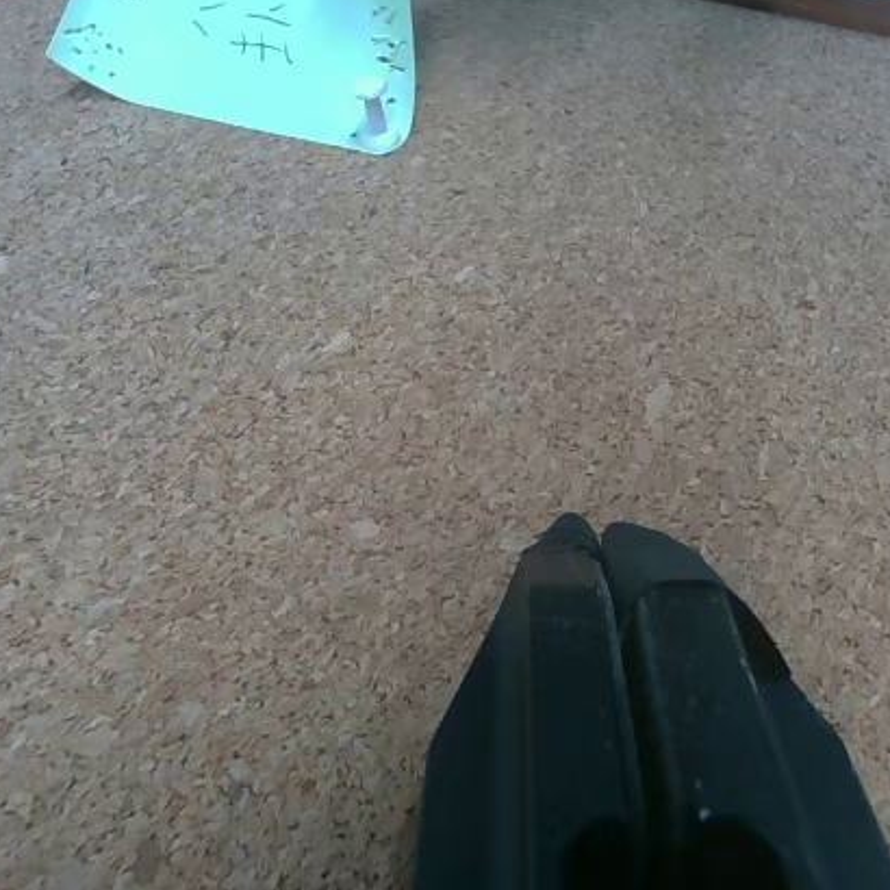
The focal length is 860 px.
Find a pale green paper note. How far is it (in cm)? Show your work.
Position in the image: (272, 42)
Edges: (48, 53), (413, 53)
Apparent size = 413 - 48 = 365 px
Physical size ~ 7.7 cm
Depth = focal length * physical size / apparent size = 860 * 7.7 / 365 = 18.1 cm
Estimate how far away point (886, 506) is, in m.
0.114
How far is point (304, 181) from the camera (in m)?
0.158
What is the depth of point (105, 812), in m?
0.087
